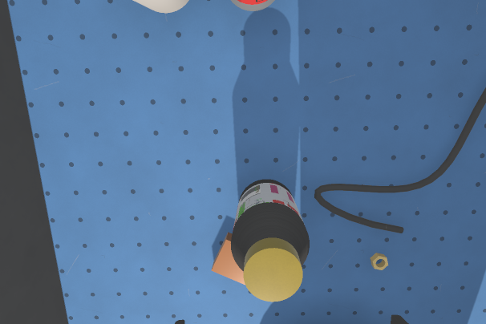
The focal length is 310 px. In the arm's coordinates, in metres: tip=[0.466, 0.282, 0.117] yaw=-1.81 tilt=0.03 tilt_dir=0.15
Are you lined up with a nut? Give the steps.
Nut: pixel (381, 265)
Going straight down, the gripper lands at: (278, 256)
Error right in the image: about 0.101 m
Error up in the image: about -0.067 m
Image right, in the arm's axes = (cos(yaw), sin(yaw)) = (cos(-1.81), sin(-1.81)) = (-0.237, -0.972)
Image up, in the arm's axes = (-sin(yaw), cos(yaw)) = (0.972, -0.237)
Move = error right * image right + error up * image up = 0.101 * (-0.237, -0.972) + (-0.067) * (0.972, -0.237) = (-0.089, -0.082) m
Goal = tip + move = (0.466, 0.282) + (-0.089, -0.082) = (0.377, 0.200) m
Distance to move = sqrt((-0.089)^2 + (-0.082)^2) = 0.121 m
Lined up (within 0.02 m)? 0.121 >= 0.02, so no
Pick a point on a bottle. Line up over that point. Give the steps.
Bottle: pixel (269, 240)
Going straight down, the gripper lands at: (278, 256)
Error right in the image: about -0.003 m
Error up in the image: about 0.004 m
Image right, in the arm's axes = (cos(yaw), sin(yaw)) = (cos(-1.81), sin(-1.81)) = (-0.237, -0.972)
Image up, in the arm's axes = (-sin(yaw), cos(yaw)) = (0.972, -0.237)
Move = error right * image right + error up * image up = -0.003 * (-0.237, -0.972) + 0.004 * (0.972, -0.237) = (0.005, 0.002) m
Goal = tip + move = (0.466, 0.282) + (0.005, 0.002) = (0.471, 0.284) m
Distance to move = sqrt(0.005^2 + 0.002^2) = 0.005 m
Lined up before moving (within 0.02 m)? 0.005 < 0.02, so yes
